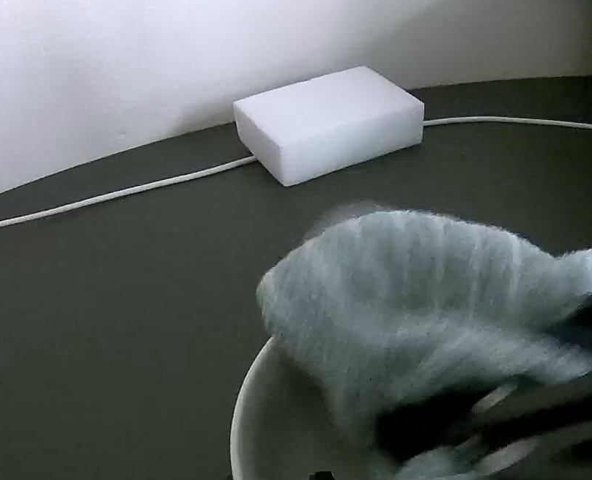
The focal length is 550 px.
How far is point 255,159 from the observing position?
1.157ft

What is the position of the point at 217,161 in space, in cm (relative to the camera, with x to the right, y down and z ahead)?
(-5.1, -5.3, 35.9)

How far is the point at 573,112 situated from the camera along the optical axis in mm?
377

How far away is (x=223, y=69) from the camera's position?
1.247 ft

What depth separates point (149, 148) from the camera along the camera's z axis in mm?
391

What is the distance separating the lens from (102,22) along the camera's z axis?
34.5cm

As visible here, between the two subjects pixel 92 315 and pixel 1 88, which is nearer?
pixel 92 315

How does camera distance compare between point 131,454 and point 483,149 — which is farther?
point 483,149

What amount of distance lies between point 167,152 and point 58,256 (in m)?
0.12

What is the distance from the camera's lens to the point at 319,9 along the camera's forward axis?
0.37m

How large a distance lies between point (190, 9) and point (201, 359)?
24.8 cm

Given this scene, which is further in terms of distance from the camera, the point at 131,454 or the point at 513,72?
the point at 513,72

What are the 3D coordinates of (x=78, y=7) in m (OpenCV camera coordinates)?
(-0.146, -0.166, 0.334)

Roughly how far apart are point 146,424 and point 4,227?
8.33 inches

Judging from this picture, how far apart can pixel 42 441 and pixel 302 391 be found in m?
0.12

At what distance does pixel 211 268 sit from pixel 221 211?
5.1 cm

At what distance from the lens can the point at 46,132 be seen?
0.38 m

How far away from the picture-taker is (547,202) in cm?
28.8

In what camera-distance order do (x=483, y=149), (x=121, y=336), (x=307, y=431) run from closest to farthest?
(x=307, y=431)
(x=121, y=336)
(x=483, y=149)

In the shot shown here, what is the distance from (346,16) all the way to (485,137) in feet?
0.42

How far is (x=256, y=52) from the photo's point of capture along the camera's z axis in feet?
1.24

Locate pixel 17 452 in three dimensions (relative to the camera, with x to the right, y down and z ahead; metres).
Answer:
(-0.118, 0.086, 0.196)

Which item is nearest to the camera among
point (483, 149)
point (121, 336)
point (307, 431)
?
point (307, 431)
